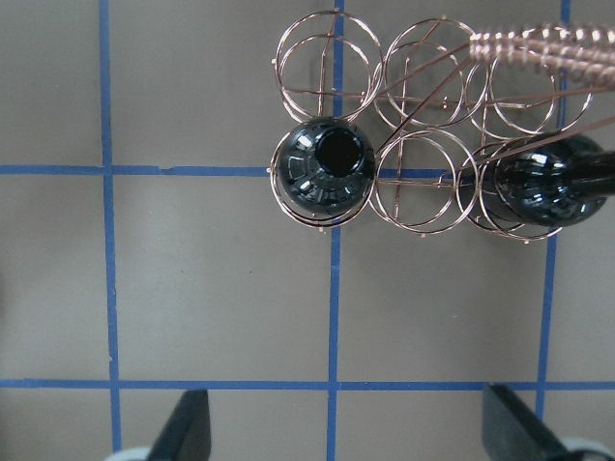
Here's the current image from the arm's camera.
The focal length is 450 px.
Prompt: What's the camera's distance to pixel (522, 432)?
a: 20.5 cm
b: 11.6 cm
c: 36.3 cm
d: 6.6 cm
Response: b

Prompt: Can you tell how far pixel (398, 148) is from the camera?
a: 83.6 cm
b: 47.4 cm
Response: b

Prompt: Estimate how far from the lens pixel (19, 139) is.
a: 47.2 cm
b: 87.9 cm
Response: a

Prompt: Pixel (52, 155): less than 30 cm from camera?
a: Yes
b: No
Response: b

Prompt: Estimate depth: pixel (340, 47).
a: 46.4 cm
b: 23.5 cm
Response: a

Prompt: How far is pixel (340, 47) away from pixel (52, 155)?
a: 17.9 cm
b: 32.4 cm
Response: b

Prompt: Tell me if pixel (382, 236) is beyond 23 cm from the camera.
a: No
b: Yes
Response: b

